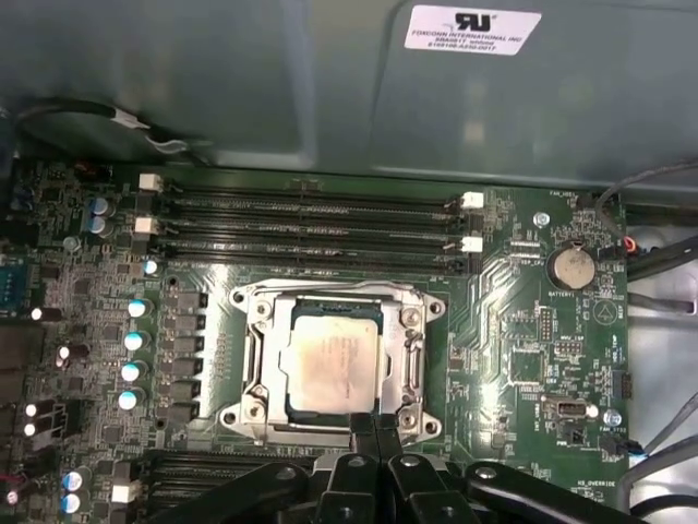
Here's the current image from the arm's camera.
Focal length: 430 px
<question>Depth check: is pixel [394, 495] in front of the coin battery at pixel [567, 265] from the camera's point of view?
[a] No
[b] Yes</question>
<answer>b</answer>
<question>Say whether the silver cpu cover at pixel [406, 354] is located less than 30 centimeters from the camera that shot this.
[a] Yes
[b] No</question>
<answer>a</answer>
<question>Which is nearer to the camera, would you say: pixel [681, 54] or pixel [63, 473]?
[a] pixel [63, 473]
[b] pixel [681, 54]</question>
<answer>b</answer>
